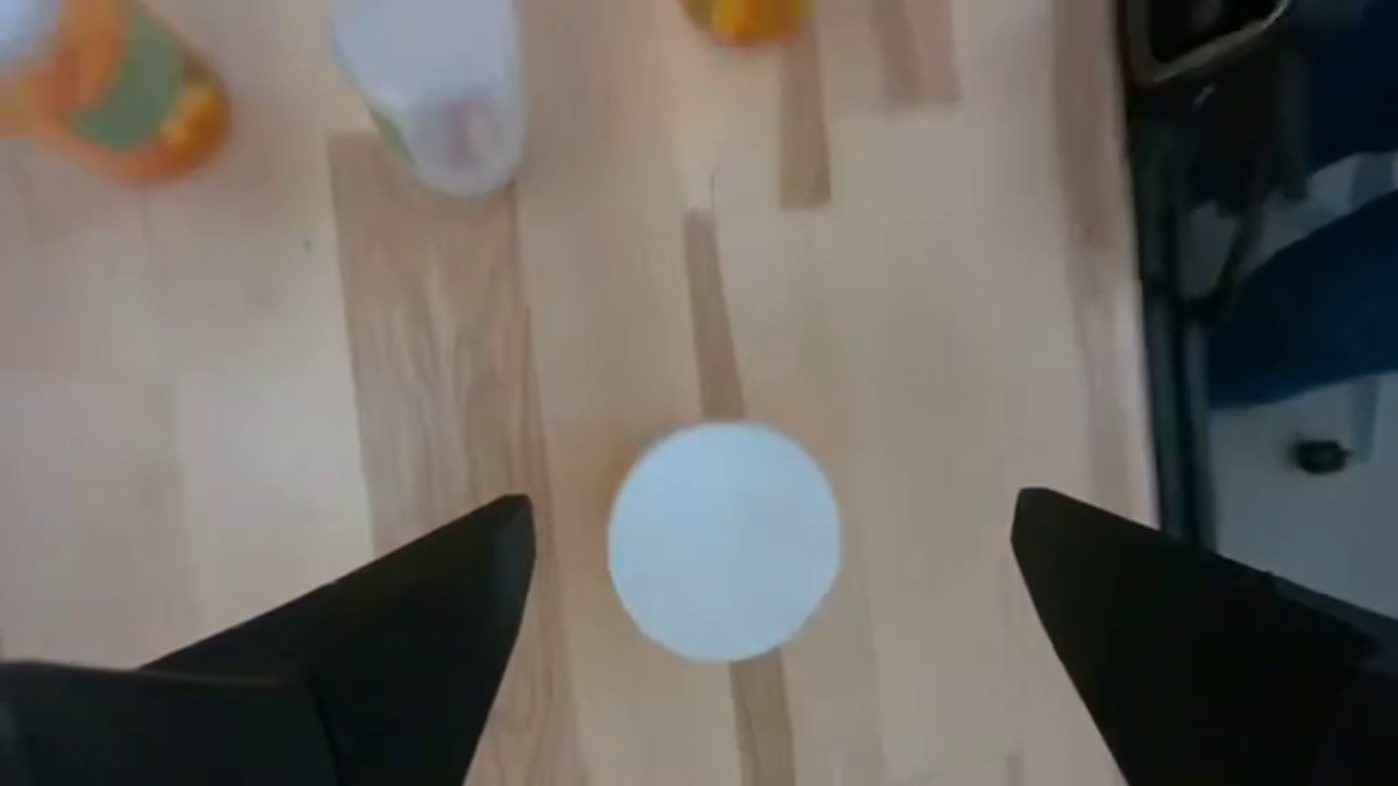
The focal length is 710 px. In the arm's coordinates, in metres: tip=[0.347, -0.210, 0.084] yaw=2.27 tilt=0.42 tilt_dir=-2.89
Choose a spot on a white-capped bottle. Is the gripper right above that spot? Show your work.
White-capped bottle: at (726, 542)
Where the gripper would land: (736, 504)
Error right in the picture ≈ -0.002 m
Error up in the picture ≈ -0.007 m
Picture right, in the arm's axes = (cos(yaw), sin(yaw)) = (cos(2.27), sin(2.27)) = (-0.644, 0.765)
Picture up, in the arm's axes = (-sin(yaw), cos(yaw)) = (-0.765, -0.644)
Move = error right × picture right + error up × picture up = -0.002 × (-0.644, 0.765) + (-0.007) × (-0.765, -0.644) = (0.007, 0.003) m
New position = tip + move = (0.347, -0.210) + (0.007, 0.003) = (0.354, -0.207) m
Length of the move = √(0.007² + 0.003²) = 0.008 m
Lined up (within 0.02 m)? 0.008 < 0.02, so yes
